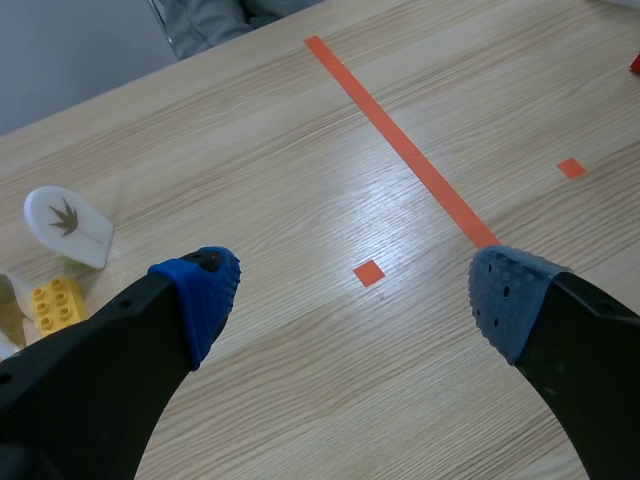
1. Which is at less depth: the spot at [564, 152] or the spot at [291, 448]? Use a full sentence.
Between the spot at [564, 152] and the spot at [291, 448], the one closer to the camera is the spot at [291, 448].
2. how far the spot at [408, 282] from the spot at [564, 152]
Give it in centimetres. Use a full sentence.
The vector from the spot at [408, 282] to the spot at [564, 152] has a length of 20.6 centimeters.
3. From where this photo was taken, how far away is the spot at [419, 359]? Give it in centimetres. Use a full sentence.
From where the picture was taken, the spot at [419, 359] is about 30.1 centimeters away.
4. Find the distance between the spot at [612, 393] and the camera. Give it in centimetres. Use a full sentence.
From the viewpoint of this photo, the spot at [612, 393] is 7.4 centimeters away.
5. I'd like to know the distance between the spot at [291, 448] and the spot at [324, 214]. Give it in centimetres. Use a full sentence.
The Euclidean distance from the spot at [291, 448] to the spot at [324, 214] measures 20.2 centimeters.
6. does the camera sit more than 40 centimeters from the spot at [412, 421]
nope
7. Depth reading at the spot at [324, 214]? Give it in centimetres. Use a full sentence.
Relative to the camera, the spot at [324, 214] sits at a depth of 37.5 centimeters.
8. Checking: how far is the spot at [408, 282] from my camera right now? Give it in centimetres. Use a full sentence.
The range from the camera to the spot at [408, 282] is 33.2 centimeters.
